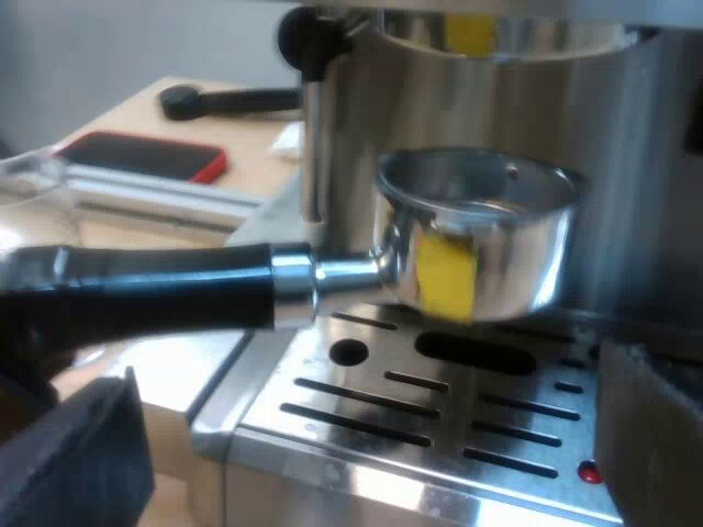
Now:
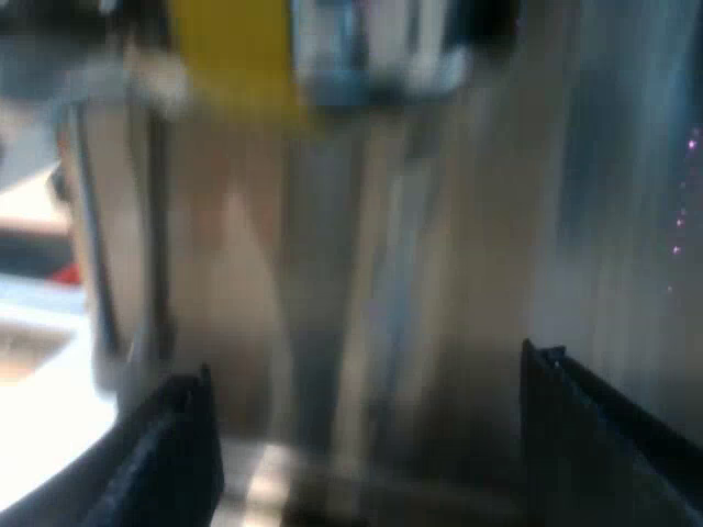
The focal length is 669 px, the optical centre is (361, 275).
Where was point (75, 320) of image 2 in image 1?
[226, 210]
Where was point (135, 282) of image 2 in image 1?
[329, 181]
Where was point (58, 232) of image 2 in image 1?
[183, 143]
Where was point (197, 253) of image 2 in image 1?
[371, 164]
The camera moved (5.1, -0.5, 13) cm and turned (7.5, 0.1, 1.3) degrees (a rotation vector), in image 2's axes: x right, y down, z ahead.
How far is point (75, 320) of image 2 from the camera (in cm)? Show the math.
Same point in image 1: (226, 210)
Lens distortion: small
With the camera's turn undone = (226, 210) rotated by (-7.5, -0.1, -1.3) degrees = (225, 301)
Disparity in x = 225 - 75 = 150 px
Pixels from centre = 225 - 361 = -136 px
Depth = (focal length · move right - pixels from centre · move ahead) / disparity = (669 · 5.1 - (-136) · 13) / 150 = (3411.9 - (-1768)) / 150 = 5179.9 / 150 = 34.5 cm
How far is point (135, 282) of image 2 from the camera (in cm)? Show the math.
Same point in image 1: (329, 181)
Lens distortion: small
With the camera's turn undone = (329, 181) rotated by (-7.5, -0.1, -1.3) degrees = (327, 270)
Disparity in x = 327 - 135 = 192 px
Pixels from centre = 327 - 361 = -34 px
Depth = (focal length · move right - pixels from centre · move ahead) / disparity = (669 · 5.1 - (-34) · 13) / 192 = (3411.9 - (-442)) / 192 = 3853.9 / 192 = 20.1 cm
